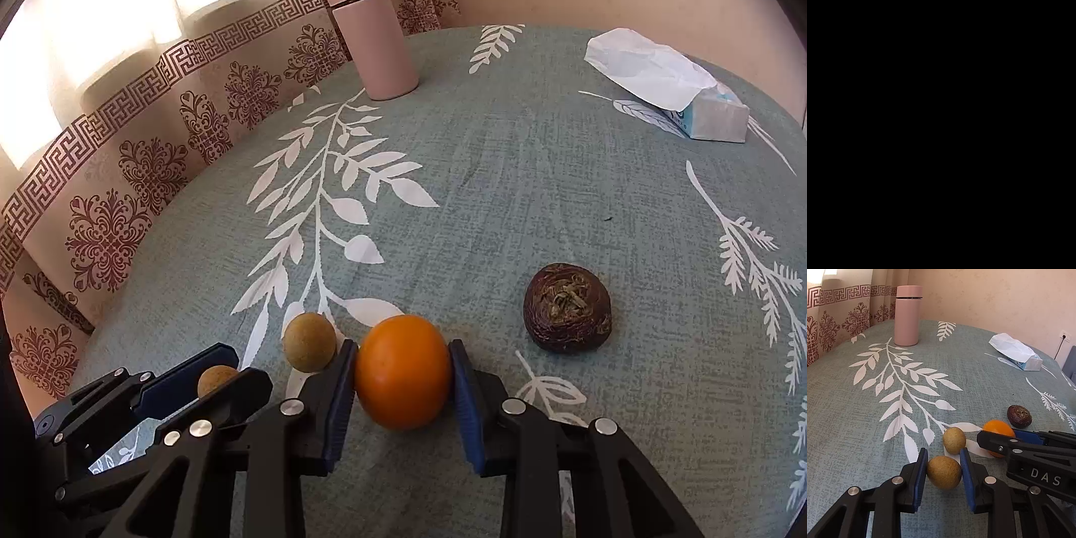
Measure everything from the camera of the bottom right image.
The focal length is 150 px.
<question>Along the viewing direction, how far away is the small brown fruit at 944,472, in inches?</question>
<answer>3.9 in or so.</answer>
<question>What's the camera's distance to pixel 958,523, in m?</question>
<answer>About 0.096 m from the camera.</answer>
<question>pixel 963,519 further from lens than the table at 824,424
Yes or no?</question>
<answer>no</answer>
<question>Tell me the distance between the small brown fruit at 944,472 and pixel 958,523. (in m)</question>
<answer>Straight line: 0.054 m.</answer>
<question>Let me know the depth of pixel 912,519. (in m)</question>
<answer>Somewhere near 0.095 m.</answer>
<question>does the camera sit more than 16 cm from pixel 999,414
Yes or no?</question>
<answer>yes</answer>
